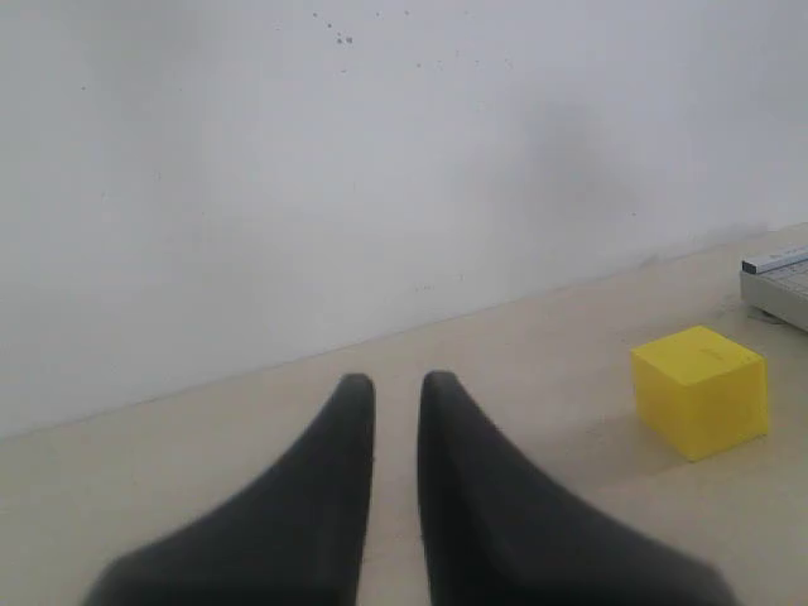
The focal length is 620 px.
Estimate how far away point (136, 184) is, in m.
0.606
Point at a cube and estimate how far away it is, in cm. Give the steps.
Pixel: (701, 390)
Edges: (638, 412), (766, 370)
Size in pixels = √((766 − 638)² + (412 − 370)²) = 135 px
Actual size ≈ 9.1 cm
Distance from the camera = focal length × actual size / size in pixels = 620 × 9.1 / 135 = 41.8 cm
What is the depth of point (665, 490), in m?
0.399
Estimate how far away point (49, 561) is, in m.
0.460
